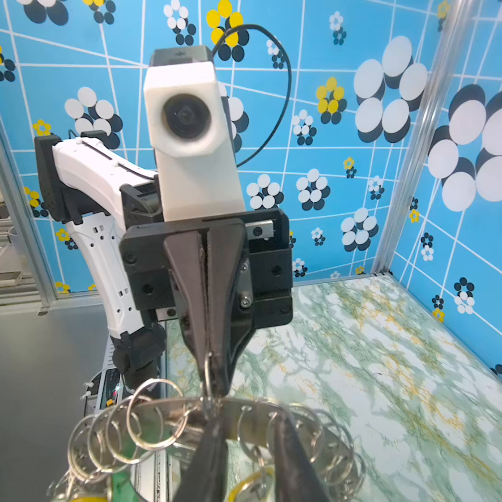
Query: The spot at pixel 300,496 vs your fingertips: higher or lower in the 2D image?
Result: The spot at pixel 300,496 is lower in the 2D image.
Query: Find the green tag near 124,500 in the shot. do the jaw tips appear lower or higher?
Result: In the shot, the jaw tips appear higher than the green tag near 124,500.
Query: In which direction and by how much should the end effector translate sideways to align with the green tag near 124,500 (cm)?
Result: I need to move sideways to line up with the green tag near 124,500, and the move is 2.4 centimeters to the left.
